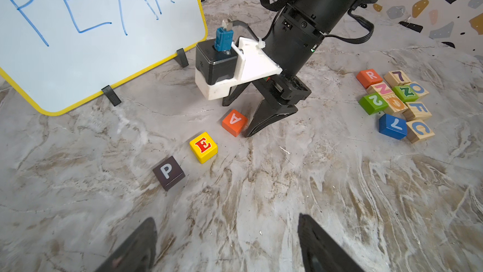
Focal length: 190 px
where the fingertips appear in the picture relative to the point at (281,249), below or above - Above.
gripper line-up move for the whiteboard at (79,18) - Left 20 centimeters, up 9 centimeters.
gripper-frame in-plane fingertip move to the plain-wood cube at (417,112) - Right 31 centimeters, down 4 centimeters.
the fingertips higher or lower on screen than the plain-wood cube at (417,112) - Lower.
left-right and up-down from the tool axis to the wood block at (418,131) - Right 29 centimeters, down 5 centimeters.
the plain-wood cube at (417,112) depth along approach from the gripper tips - 22 centimeters.
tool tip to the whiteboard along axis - 22 centimeters.
